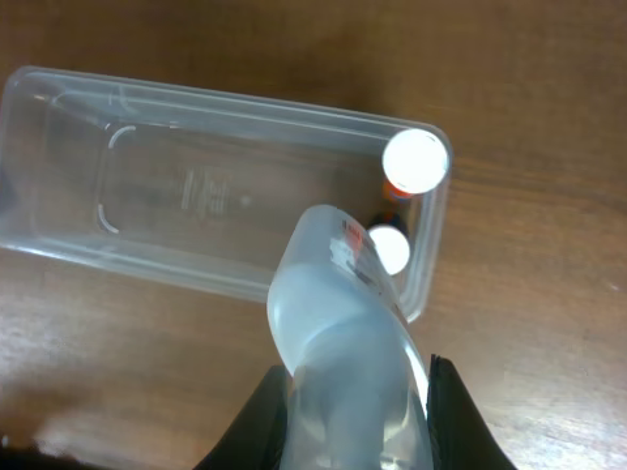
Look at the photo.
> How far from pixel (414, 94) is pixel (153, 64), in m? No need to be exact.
0.25
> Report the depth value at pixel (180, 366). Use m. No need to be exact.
0.40
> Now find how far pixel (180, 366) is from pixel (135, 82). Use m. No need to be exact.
0.25
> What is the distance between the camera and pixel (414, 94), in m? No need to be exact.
0.37
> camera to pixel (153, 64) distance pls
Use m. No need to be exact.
0.41
